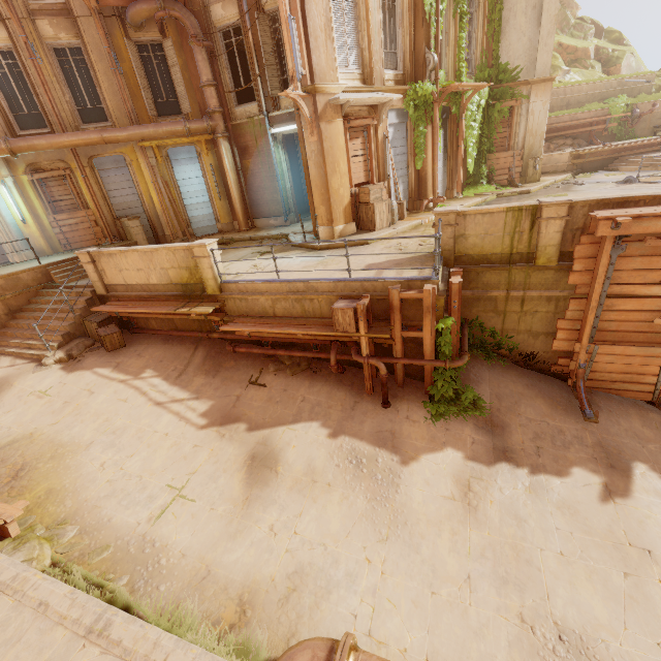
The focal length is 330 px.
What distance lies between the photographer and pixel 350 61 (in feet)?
36.2

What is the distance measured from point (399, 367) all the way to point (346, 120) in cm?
855

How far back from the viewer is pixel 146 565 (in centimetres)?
558

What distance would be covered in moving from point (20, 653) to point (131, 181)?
52.6 ft

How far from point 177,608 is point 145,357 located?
7168mm

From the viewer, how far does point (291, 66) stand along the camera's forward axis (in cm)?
925

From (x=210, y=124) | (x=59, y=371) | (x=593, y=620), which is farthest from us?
(x=210, y=124)

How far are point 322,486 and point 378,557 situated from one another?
1634 millimetres

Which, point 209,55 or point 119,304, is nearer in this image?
point 119,304

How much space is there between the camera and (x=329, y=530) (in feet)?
20.2

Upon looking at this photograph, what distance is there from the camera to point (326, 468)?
23.5 ft

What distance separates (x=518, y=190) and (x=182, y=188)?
1585 centimetres

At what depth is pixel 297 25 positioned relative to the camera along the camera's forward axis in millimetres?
9242

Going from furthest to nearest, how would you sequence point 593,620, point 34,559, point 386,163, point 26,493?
1. point 386,163
2. point 26,493
3. point 34,559
4. point 593,620

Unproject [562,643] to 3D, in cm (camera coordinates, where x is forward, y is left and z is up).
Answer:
(467, -327, -443)

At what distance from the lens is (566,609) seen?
197 inches

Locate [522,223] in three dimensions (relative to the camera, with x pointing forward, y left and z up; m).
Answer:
(8.01, -4.64, 2.59)

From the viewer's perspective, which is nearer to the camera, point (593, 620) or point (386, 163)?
point (593, 620)

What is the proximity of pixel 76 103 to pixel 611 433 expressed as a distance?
69.6 ft

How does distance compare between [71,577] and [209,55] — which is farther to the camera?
[209,55]

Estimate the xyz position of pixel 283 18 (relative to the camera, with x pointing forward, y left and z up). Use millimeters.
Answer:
(8773, 1247, 8294)

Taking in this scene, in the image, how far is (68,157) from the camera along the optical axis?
44.6 feet

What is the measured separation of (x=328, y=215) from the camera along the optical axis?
11.6 meters
